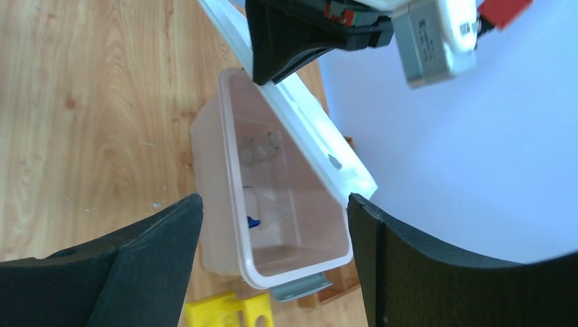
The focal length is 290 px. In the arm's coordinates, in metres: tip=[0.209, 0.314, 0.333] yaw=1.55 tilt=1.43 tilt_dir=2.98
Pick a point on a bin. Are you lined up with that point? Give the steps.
Bin: at (232, 170)
Spot straight below the gripper: (95, 268)
Offset right in the picture ≈ 0.078 m
Offset up in the picture ≈ 0.105 m
Picture right, in the arm's axes = (cos(yaw), sin(yaw)) = (cos(1.55), sin(1.55)) = (0.021, 1.000)
Picture up, in the arm's axes = (-sin(yaw), cos(yaw)) = (-1.000, 0.021)
Move = offset right × picture right + offset up × picture up = 0.078 × (0.021, 1.000) + 0.105 × (-1.000, 0.021) = (-0.103, 0.080) m
Target = tip + move = (0.209, 0.314) + (-0.103, 0.080) = (0.106, 0.394) m
Length of the move = √((-0.103)² + 0.080²) = 0.130 m
Lined up (within 0.02 m)? 0.130 ≥ 0.02, so no
